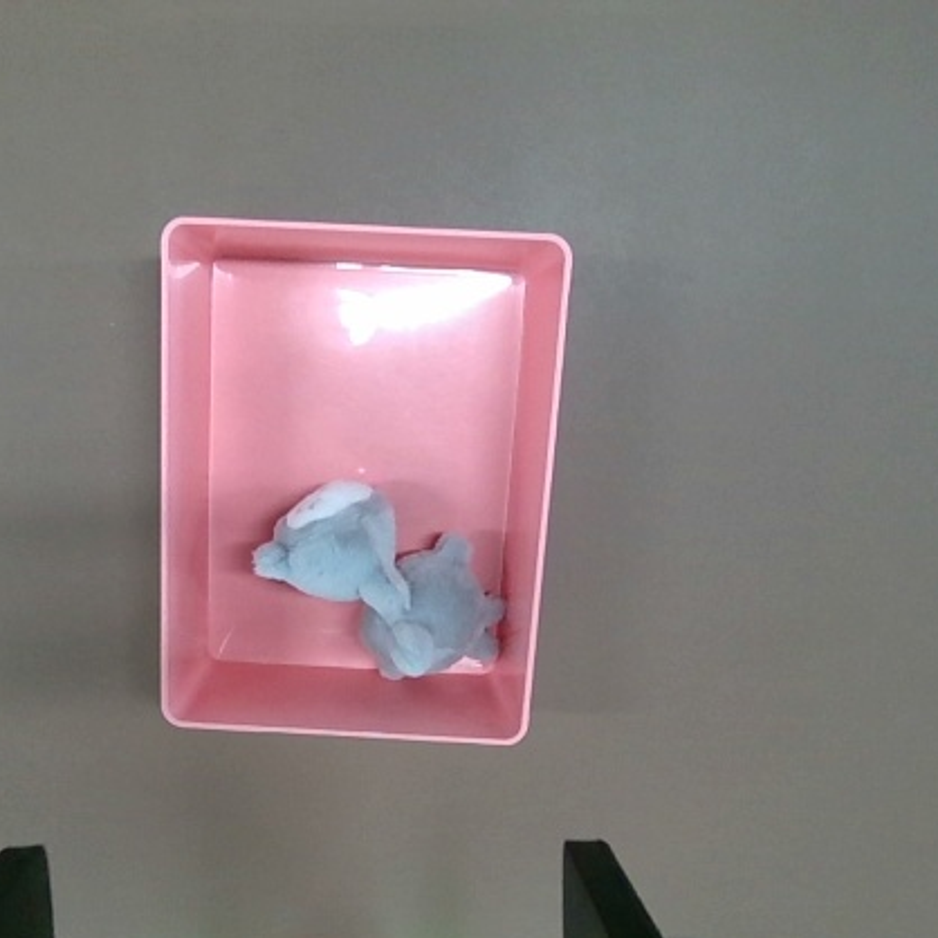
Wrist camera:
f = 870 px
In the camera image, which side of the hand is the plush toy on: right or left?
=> right
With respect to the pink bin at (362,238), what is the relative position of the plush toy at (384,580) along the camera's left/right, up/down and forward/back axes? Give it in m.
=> right 0.015 / down 0.211 / forward 0.041
